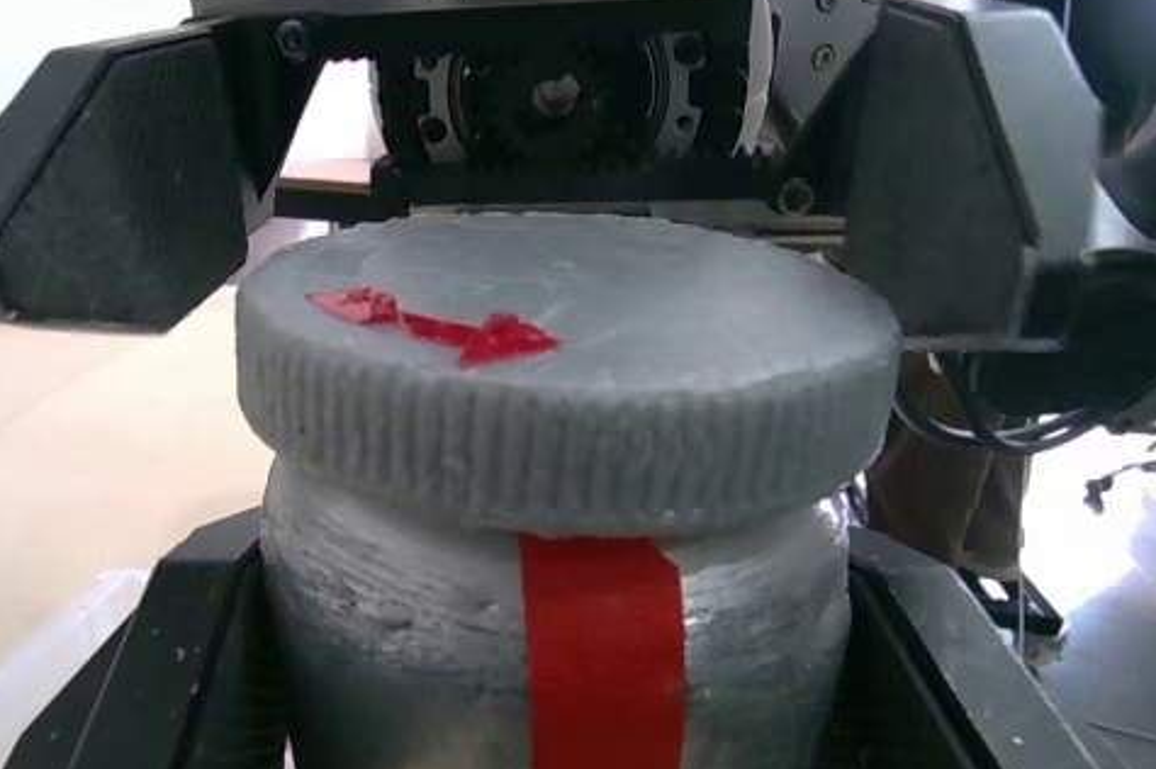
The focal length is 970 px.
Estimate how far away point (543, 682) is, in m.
0.062
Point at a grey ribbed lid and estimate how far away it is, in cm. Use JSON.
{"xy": [711, 390], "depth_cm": 5.8}
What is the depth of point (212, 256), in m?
0.111
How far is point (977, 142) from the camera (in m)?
0.072
